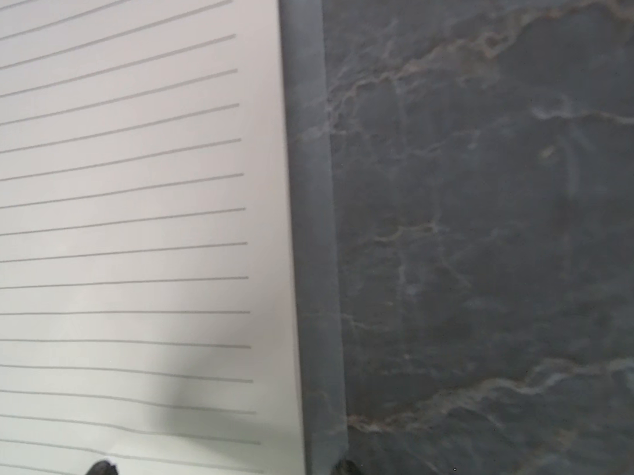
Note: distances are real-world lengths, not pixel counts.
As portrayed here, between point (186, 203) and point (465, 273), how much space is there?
0.070m

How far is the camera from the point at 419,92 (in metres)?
0.098

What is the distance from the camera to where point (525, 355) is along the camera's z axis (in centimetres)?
9.7

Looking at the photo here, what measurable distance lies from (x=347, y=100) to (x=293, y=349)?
59 mm

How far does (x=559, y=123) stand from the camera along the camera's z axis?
0.096 m

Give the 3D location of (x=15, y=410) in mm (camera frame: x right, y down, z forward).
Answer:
(-99, 54, 108)

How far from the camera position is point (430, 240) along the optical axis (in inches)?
3.88

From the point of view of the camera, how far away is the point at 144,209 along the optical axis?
0.103m

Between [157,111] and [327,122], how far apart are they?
0.151ft

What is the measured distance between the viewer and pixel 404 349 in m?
0.099

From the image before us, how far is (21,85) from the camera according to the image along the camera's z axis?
106 mm

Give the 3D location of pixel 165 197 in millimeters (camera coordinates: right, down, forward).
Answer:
(-42, -10, 102)

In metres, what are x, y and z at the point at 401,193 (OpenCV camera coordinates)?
(0.018, -0.009, 0.099)

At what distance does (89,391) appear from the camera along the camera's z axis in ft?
0.348

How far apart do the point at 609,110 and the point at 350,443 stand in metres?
0.087

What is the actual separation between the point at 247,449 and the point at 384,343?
0.045m

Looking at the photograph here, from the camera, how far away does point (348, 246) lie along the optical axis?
0.100 metres

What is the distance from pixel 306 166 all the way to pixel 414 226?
28 millimetres
